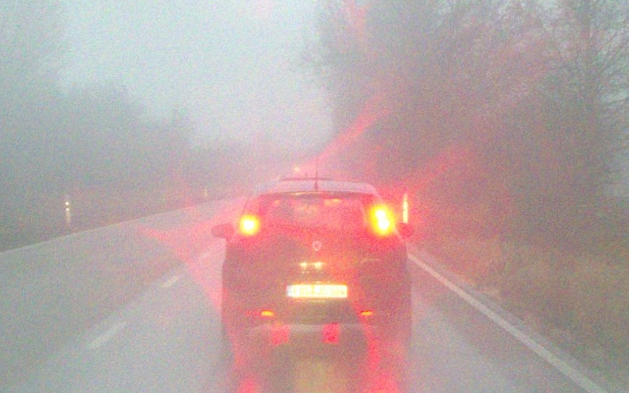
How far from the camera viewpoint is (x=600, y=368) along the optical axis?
18.6m

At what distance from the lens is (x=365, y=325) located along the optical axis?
21150 mm

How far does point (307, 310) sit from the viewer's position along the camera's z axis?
69.4 feet

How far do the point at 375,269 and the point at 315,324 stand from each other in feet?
2.22

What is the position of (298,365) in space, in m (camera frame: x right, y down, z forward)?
(-0.13, 1.40, 21.17)

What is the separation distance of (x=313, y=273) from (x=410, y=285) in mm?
817

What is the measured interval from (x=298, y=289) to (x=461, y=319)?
1.39 meters

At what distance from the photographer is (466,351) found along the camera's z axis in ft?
69.4

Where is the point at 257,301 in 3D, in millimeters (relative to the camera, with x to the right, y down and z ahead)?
(-473, 871, 21104)

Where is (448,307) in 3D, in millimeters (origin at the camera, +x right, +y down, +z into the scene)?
(1115, 919, 21117)

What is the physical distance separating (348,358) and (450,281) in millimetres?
1056

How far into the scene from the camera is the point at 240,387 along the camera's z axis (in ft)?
69.4

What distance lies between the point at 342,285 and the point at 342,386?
837 mm

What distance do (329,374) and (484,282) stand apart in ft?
4.90

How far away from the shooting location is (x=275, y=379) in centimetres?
2114

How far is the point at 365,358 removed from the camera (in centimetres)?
2114

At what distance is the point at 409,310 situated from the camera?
69.7 ft

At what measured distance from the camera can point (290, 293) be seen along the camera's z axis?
2119 cm
